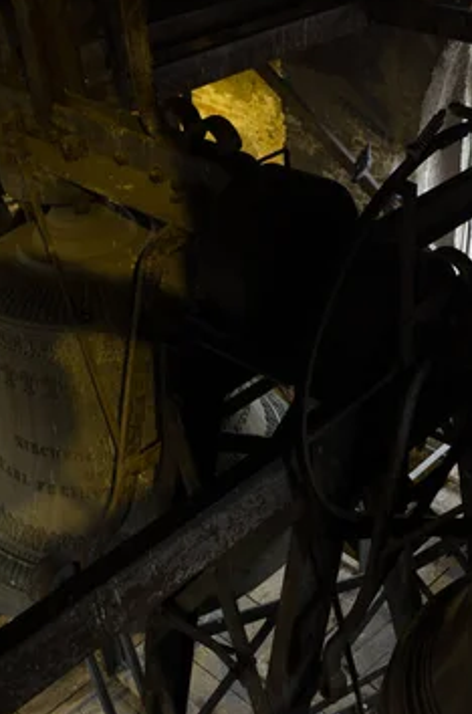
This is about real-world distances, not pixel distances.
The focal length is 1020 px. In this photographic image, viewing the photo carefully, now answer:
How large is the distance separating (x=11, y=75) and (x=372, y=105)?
4.61 metres

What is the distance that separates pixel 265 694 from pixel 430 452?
416 centimetres

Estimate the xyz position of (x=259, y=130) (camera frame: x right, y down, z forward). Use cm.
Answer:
(21, -201, 914)

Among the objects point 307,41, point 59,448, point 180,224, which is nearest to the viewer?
point 180,224

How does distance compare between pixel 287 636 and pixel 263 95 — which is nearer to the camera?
pixel 287 636

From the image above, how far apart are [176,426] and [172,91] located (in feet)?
6.65

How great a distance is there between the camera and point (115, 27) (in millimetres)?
2881

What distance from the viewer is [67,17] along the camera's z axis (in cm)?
207

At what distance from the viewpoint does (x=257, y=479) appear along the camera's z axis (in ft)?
6.57

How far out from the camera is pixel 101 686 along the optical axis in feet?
16.5

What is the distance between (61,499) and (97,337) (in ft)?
1.61

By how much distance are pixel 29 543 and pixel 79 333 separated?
0.64 meters

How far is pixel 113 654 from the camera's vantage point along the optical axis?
5.69 m

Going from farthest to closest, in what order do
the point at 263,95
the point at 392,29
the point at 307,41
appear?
1. the point at 263,95
2. the point at 392,29
3. the point at 307,41

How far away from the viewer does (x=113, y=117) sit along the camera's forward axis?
2026 mm

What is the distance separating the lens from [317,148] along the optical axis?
7080 mm

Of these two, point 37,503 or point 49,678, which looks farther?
point 37,503

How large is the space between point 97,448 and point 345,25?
9.71 ft

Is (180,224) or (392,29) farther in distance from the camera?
(392,29)

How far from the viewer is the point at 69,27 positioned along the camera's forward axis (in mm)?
2080

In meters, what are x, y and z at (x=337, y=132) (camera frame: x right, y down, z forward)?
(0.68, -1.49, 6.84)

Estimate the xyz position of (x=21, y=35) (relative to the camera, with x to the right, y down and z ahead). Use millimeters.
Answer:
(-425, -636, 2068)

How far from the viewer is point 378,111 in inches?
255
